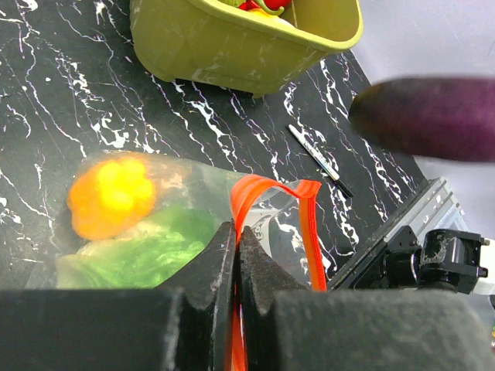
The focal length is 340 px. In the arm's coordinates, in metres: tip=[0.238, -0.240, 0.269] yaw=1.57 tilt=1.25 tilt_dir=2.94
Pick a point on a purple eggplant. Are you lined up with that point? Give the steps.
Purple eggplant: pixel (487, 120)
Spot straight below the gripper: (117, 269)
Gap right in the picture ≈ 0.083 m
Gap up in the picture ≈ 0.045 m
Picture right, in the arm's axes = (cos(yaw), sin(yaw)) = (cos(1.57), sin(1.57)) = (0.001, 1.000)
Picture up, in the arm's axes = (-sin(yaw), cos(yaw)) = (-1.000, 0.001)
Move = gap right · picture right + gap up · picture up = 0.083 · (0.001, 1.000) + 0.045 · (-1.000, 0.001) = (-0.045, 0.083) m
Target = tip + move = (0.238, -0.240) + (-0.045, 0.083) = (0.193, -0.157) m
Distance to move = √((-0.045)² + 0.083²) = 0.094 m
Lined up (within 0.02 m)? 0.094 ≥ 0.02, so no
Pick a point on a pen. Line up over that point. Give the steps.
Pen: pixel (314, 152)
Spot straight below the gripper: (117, 269)
Gap right in the picture ≈ 0.287 m
Gap up in the picture ≈ 0.201 m
Picture right, in the arm's axes = (cos(yaw), sin(yaw)) = (cos(1.57), sin(1.57)) = (0.001, 1.000)
Picture up, in the arm's axes = (-sin(yaw), cos(yaw)) = (-1.000, 0.001)
Move = gap right · picture right + gap up · picture up = 0.287 · (0.001, 1.000) + 0.201 · (-1.000, 0.001) = (-0.201, 0.287) m
Target = tip + move = (0.238, -0.240) + (-0.201, 0.287) = (0.037, 0.047) m
Distance to move = √((-0.201)² + 0.287²) = 0.350 m
Already lined up (within 0.02 m)? 0.350 ≥ 0.02, so no
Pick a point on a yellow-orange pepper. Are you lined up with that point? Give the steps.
Yellow-orange pepper: pixel (111, 197)
Spot straight below the gripper: (117, 269)
Gap right in the picture ≈ -0.027 m
Gap up in the picture ≈ 0.056 m
Picture right, in the arm's axes = (cos(yaw), sin(yaw)) = (cos(1.57), sin(1.57)) = (0.001, 1.000)
Picture up, in the arm's axes = (-sin(yaw), cos(yaw)) = (-1.000, 0.001)
Move = gap right · picture right + gap up · picture up = -0.027 · (0.001, 1.000) + 0.056 · (-1.000, 0.001) = (-0.056, -0.027) m
Target = tip + move = (0.238, -0.240) + (-0.056, -0.027) = (0.182, -0.267) m
Distance to move = √((-0.056)² + (-0.027)²) = 0.062 m
Lined up (within 0.02 m)? 0.062 ≥ 0.02, so no
